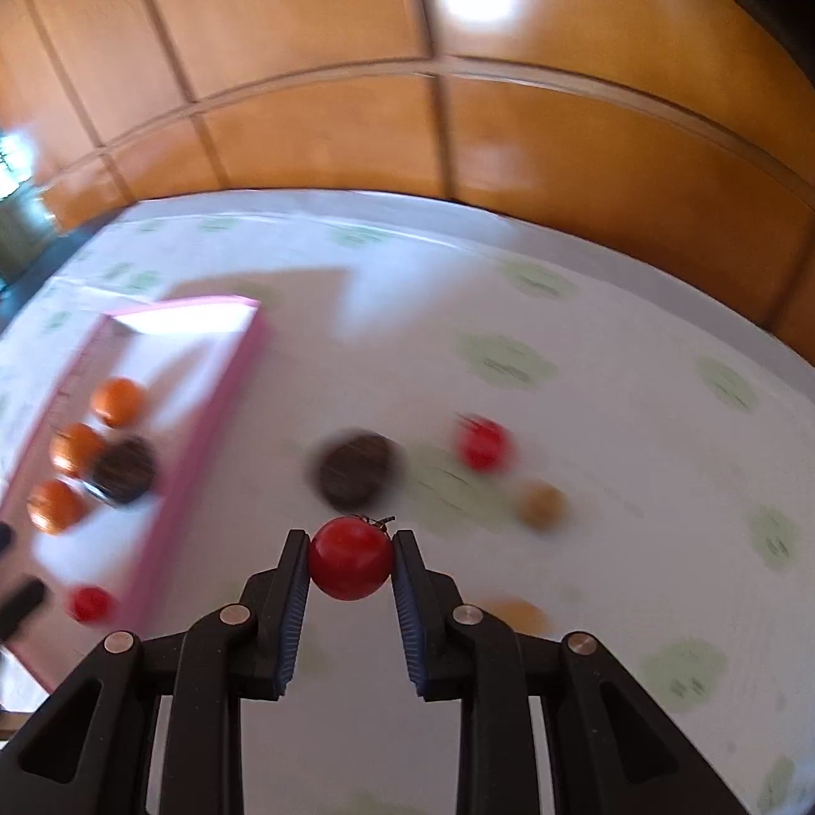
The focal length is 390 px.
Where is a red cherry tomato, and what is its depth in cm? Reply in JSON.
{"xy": [349, 550], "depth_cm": 10.9}
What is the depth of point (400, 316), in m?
0.266
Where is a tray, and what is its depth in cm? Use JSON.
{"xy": [192, 350], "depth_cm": 28.5}
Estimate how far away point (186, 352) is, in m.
0.286
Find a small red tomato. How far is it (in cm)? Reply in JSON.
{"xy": [481, 440], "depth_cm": 19.0}
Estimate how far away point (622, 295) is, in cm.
24.1
